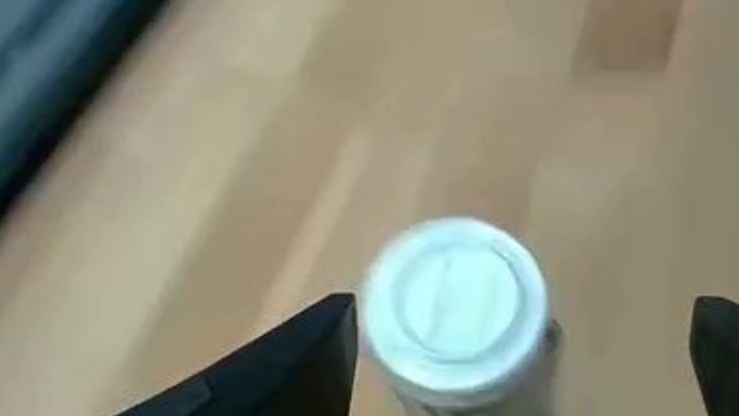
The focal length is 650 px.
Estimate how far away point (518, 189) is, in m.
0.299
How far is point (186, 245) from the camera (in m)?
0.302
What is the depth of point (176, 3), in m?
0.391
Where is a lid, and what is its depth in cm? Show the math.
Position in the image: (452, 293)
Opposite edges: (454, 219), (454, 405)
Size in the image = 405 - 219 = 186 px
Physical size: about 4.6 cm
Depth = focal length * physical size / size in the image = 650 * 4.6 / 186 = 16.1 cm
